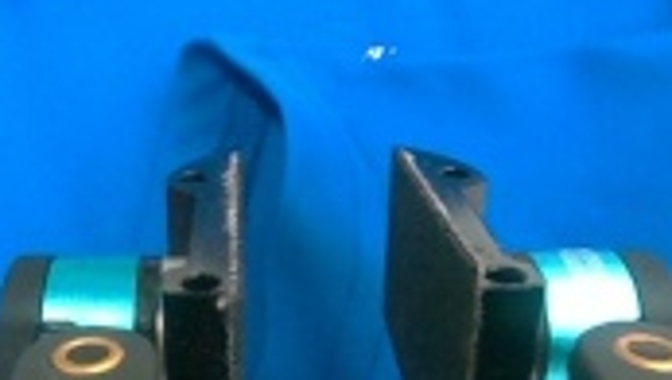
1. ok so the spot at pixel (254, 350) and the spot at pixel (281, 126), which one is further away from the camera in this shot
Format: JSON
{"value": "spot at pixel (281, 126)"}
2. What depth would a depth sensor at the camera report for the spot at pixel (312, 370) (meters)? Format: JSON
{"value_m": 0.124}
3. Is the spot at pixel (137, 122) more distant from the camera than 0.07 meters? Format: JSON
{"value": true}
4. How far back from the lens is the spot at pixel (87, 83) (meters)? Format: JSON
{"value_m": 0.169}
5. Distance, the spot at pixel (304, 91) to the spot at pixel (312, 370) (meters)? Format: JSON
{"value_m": 0.057}
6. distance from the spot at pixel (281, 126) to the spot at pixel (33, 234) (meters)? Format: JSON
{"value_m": 0.050}
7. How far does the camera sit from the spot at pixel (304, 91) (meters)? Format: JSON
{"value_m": 0.159}
